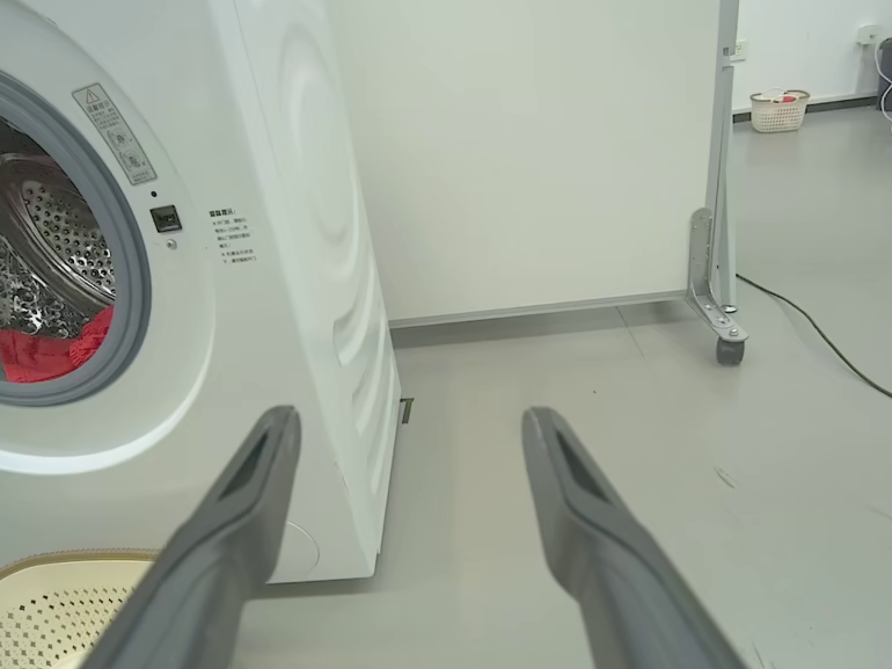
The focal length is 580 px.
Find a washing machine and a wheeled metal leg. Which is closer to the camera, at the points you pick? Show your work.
Washing machine: at (31, 80), depth ≈ 41.1 cm
Wheeled metal leg: at (716, 312), depth ≈ 94.7 cm
Compare the depths: 41.1 < 94.7
Closer to the camera: washing machine
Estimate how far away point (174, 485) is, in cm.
57.8
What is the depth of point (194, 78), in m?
0.40
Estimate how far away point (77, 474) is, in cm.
58.0
